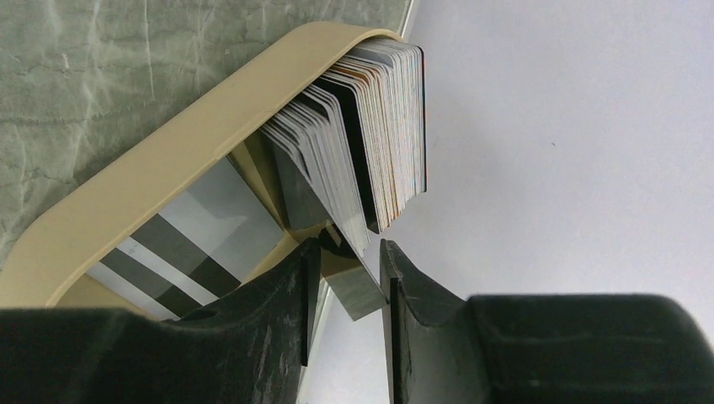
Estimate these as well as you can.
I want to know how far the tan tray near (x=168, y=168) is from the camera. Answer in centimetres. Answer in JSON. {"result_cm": 11.5}
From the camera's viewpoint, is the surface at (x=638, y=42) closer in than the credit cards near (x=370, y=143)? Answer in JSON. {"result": false}
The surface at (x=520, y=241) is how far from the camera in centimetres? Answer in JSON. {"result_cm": 25.3}
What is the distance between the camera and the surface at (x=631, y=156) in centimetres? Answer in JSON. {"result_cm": 21.4}
